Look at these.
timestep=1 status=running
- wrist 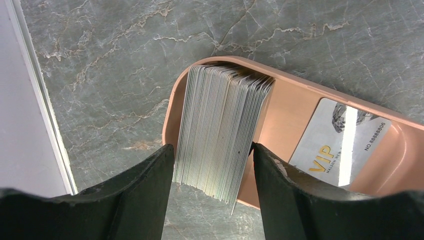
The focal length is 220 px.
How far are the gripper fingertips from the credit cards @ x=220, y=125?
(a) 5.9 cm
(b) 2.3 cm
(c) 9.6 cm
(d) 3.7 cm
b

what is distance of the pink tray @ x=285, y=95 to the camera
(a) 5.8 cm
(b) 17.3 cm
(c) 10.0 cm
b

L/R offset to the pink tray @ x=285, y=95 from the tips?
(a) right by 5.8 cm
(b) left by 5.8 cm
a

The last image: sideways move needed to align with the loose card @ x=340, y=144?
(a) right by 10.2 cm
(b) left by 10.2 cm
a

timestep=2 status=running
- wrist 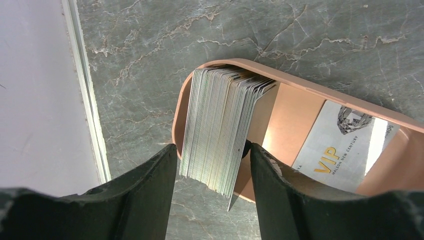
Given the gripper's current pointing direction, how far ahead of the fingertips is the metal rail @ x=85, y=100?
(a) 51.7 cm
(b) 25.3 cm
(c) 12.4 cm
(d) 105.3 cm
c

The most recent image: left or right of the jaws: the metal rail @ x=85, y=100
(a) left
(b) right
a

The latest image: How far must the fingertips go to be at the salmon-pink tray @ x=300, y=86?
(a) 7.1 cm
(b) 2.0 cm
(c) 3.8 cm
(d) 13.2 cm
a

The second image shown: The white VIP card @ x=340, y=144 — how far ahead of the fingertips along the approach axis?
1.5 cm

